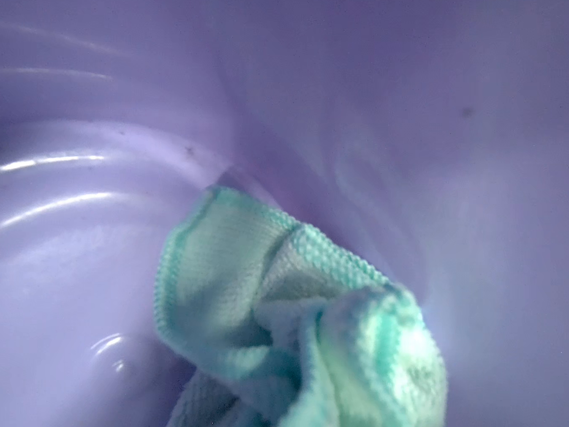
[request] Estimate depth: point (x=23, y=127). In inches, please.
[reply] 2.7 inches.
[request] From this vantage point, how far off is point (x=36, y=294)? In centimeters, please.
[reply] 7.8 centimeters.
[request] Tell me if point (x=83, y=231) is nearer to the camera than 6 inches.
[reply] Yes.
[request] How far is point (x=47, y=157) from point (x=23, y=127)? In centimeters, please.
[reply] 0.7 centimeters.
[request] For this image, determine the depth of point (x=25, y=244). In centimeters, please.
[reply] 7.6 centimeters.
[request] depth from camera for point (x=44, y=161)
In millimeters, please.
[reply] 73 millimeters.
